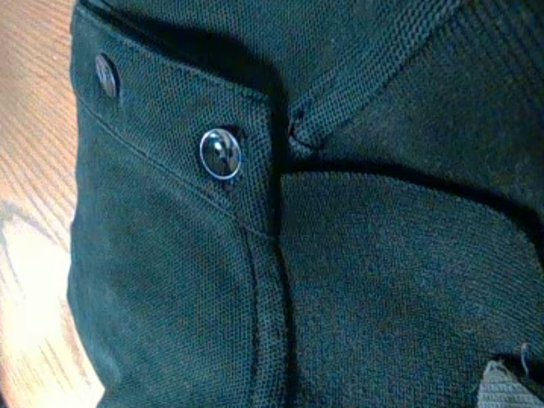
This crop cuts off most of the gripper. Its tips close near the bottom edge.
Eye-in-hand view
What's the camera's distance to the garment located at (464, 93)? Round it. Use a full sentence.
Seen from the camera, the garment lies at a depth of 3 in.

Shift needed to aim at the garment, excluding any forward motion? Round it. Use a full sentence.
Centering the claw on the garment means moving it 1 in to the right and 2 in up.

